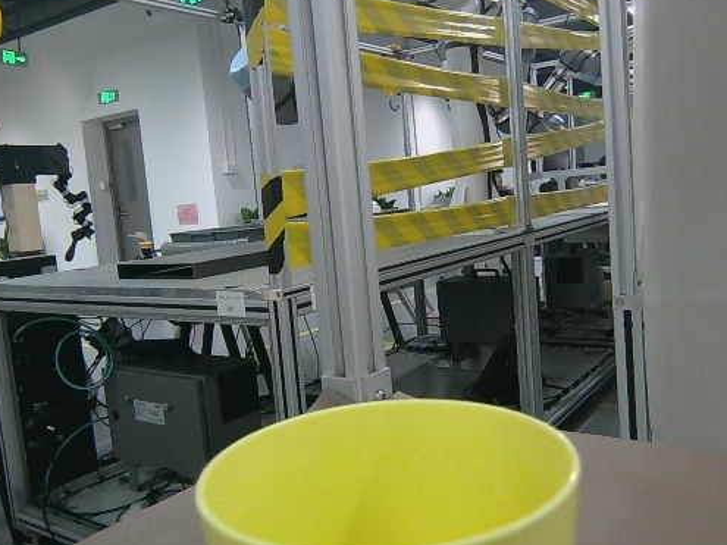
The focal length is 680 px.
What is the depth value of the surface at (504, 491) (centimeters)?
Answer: 16.5 cm.
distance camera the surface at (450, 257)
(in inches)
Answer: 69.4 in.
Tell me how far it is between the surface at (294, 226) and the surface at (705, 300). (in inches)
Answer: 29.3 in.
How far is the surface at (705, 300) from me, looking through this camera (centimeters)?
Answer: 84.4 cm.
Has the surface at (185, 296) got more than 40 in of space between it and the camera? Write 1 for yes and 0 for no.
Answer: 1
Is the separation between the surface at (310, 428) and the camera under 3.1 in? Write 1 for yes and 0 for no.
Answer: 0
